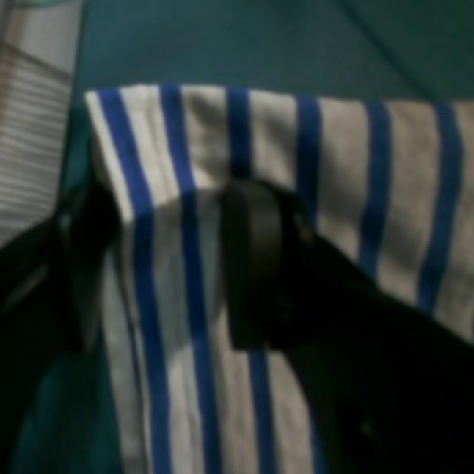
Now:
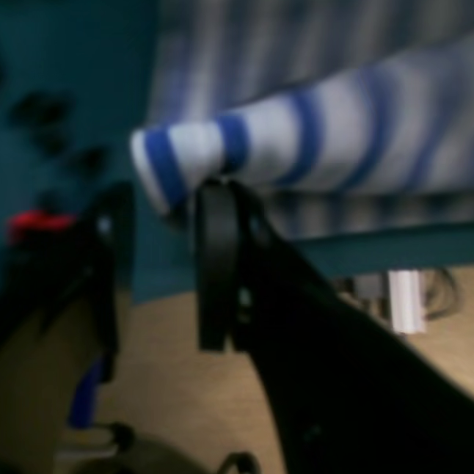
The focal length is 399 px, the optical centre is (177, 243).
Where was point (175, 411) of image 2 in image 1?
out of view
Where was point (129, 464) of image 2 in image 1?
out of view
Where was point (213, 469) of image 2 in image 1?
out of view
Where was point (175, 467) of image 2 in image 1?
out of view
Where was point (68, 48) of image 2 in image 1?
out of view
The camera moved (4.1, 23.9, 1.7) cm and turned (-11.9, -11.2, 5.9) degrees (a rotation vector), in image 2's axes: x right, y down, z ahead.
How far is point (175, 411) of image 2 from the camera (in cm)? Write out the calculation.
Match in image 1: out of view, so can't triangulate
Depth by eye ≈ 114.4 cm
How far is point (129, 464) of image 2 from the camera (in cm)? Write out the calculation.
Match in image 1: out of view, so can't triangulate
Depth by eye ≈ 116.8 cm
